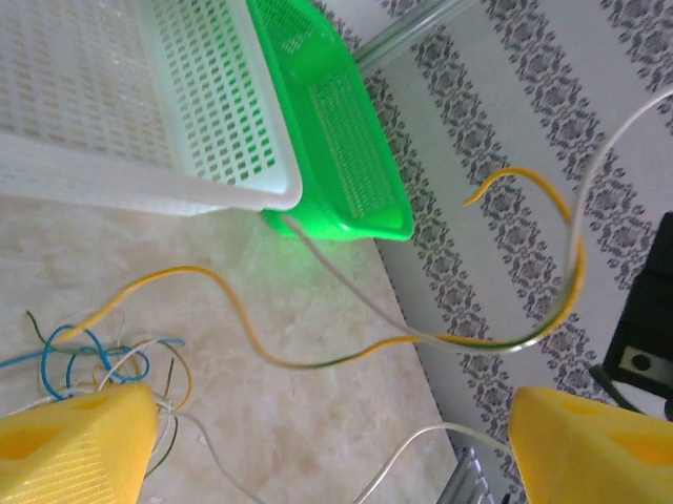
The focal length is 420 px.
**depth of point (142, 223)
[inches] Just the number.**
13.3

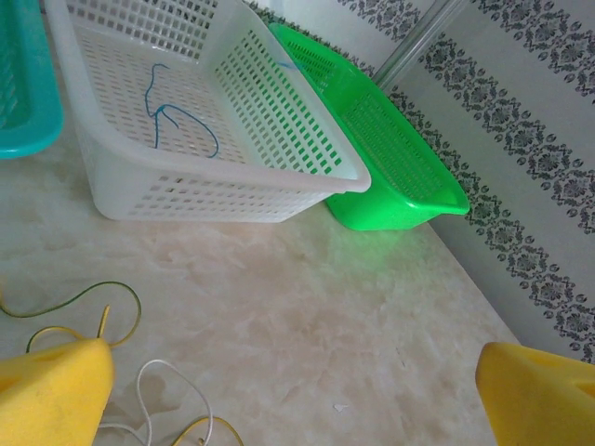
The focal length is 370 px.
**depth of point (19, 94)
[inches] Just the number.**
7.2

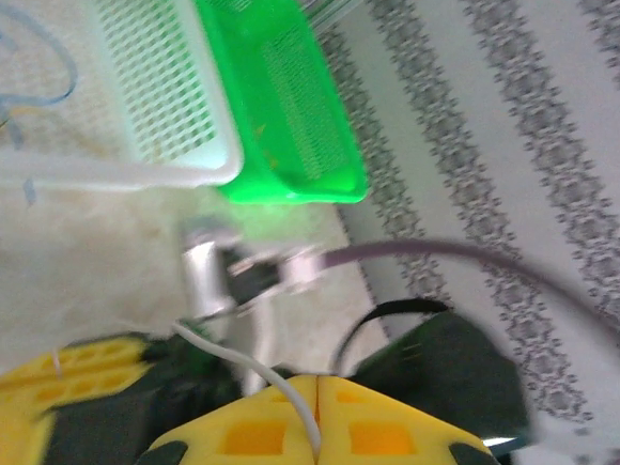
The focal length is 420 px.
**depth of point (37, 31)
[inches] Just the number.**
14.8

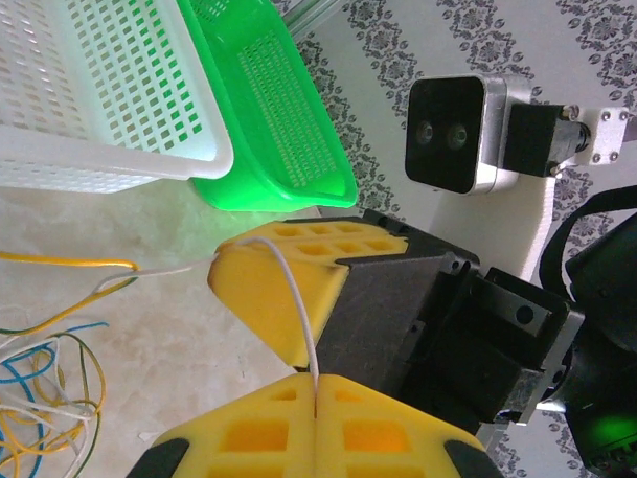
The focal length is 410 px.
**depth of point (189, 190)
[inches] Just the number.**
17.0

